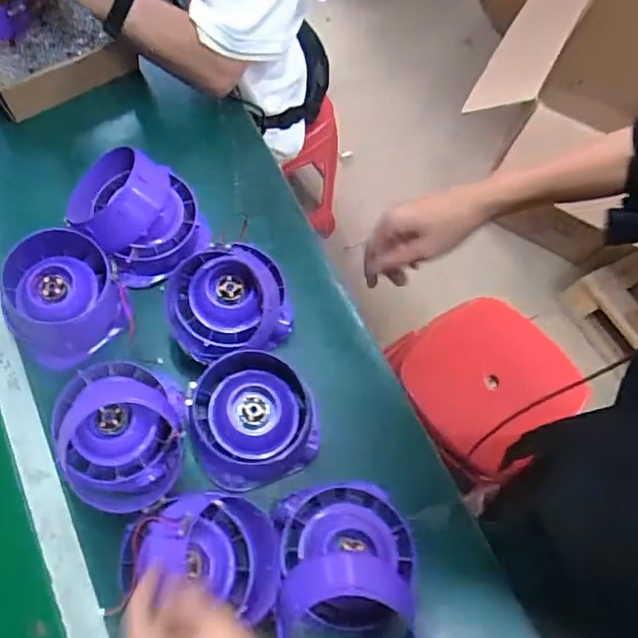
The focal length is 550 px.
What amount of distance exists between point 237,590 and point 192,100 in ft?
2.21

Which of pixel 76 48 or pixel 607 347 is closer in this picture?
pixel 76 48

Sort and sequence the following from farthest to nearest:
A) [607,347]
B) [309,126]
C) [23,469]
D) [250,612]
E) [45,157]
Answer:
[607,347] > [309,126] > [45,157] > [23,469] > [250,612]

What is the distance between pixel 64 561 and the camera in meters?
0.53

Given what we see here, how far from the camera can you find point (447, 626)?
58.0 centimetres

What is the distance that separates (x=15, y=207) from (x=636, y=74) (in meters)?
1.44

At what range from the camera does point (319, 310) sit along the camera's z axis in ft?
2.16

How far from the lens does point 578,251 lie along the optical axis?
158.3 centimetres

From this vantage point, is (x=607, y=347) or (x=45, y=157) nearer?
(x=45, y=157)

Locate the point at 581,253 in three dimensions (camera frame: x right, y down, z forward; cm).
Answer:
(66.7, -17.0, 158.3)

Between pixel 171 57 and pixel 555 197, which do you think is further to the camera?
pixel 171 57

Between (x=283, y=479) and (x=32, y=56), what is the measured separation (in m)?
0.69

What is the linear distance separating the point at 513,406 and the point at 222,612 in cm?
74.7

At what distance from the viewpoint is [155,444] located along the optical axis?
55.5cm

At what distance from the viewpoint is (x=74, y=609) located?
20.38 inches

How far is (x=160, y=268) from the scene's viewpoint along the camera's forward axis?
2.119ft

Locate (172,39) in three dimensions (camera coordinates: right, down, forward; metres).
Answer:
(-0.181, -0.339, 0.649)

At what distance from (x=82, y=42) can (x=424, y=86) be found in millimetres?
1221

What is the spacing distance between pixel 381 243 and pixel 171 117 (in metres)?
0.45

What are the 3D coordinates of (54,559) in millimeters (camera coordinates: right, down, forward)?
(-280, 255, 534)

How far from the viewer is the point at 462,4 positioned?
5.747ft

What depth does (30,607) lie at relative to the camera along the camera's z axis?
806 millimetres

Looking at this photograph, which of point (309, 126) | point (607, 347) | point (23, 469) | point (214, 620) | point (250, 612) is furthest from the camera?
point (607, 347)
